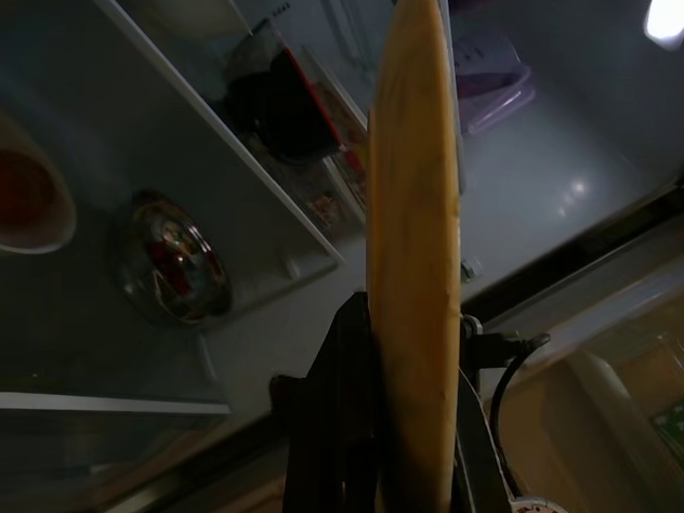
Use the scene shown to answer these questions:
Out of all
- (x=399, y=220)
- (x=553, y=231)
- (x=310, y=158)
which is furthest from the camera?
(x=553, y=231)

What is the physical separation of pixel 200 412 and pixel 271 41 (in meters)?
0.417

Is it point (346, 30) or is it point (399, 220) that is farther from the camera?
point (346, 30)

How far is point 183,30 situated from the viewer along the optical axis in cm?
30.9

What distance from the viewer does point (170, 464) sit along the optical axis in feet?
1.872

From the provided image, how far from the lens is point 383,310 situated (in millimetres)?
72

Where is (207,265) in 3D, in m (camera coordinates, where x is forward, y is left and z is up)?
(0.573, 0.175, -0.012)

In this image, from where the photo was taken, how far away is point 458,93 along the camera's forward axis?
0.497 meters

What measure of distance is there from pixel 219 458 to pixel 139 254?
0.278 m

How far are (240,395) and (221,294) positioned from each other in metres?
0.135

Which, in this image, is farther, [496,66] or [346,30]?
[346,30]

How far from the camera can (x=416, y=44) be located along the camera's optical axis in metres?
0.066

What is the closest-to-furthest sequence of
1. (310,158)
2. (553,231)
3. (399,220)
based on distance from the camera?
(399,220) < (310,158) < (553,231)

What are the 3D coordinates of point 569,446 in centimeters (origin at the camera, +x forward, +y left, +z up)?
(45.8, -24.1, -20.1)

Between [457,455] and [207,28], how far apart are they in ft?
1.130

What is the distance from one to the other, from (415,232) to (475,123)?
46.3cm

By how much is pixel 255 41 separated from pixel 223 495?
51.0 cm

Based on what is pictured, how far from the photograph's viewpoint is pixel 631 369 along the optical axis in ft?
1.466

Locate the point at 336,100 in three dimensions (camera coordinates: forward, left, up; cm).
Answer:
(47.6, 0.6, 17.0)

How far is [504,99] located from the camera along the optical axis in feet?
1.567

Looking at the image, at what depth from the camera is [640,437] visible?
16.87 inches

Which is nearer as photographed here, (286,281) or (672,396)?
(672,396)

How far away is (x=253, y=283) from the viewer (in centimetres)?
61.7
